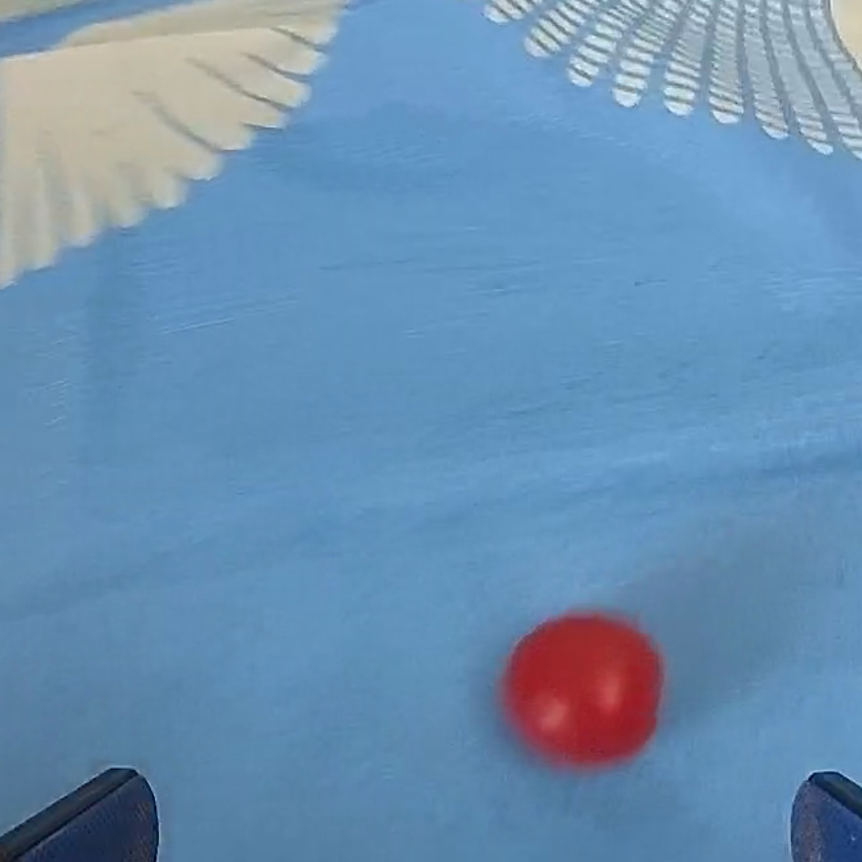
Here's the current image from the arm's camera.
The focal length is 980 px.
open gripper how much for the small round red fruit at column 582, row 689?

3.1cm

quick check: the light blue cloth at column 376, row 401 or the small round red fruit at column 582, row 689 closer to cam?

The small round red fruit

